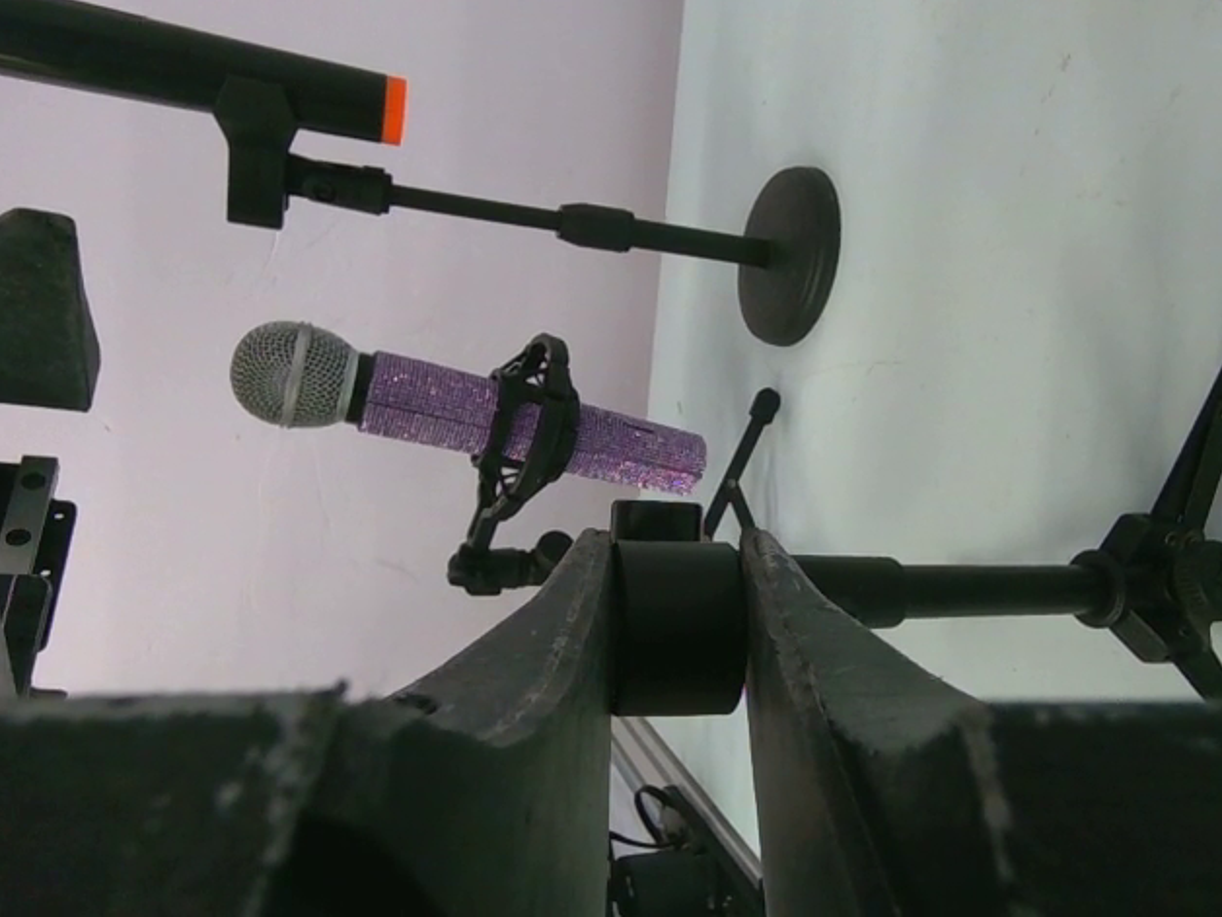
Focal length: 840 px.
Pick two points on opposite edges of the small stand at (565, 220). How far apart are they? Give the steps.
True size ≈ 31.5 cm
Opposite edges: (230, 167), (836, 263)
Apparent size = √((836 − 230)² + (263 − 167)²) = 614 px
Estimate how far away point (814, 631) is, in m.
0.097
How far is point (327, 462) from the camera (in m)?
0.741
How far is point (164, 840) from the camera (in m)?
0.031
